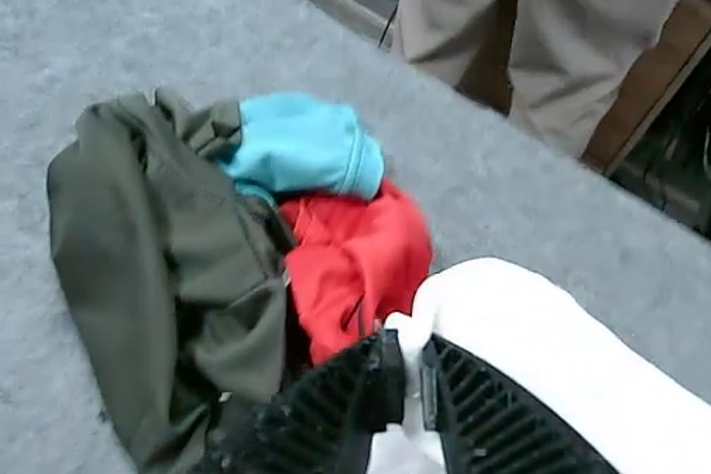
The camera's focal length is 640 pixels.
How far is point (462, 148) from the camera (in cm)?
55.7
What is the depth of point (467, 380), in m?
0.117
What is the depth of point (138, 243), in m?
0.389
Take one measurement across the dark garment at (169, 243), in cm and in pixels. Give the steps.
Real size ≈ 22.2 cm
Opposite edges: (117, 99), (230, 410)
Size in the image = sqrt((230 - 117)^2 + (410 - 99)^2) = 331 px
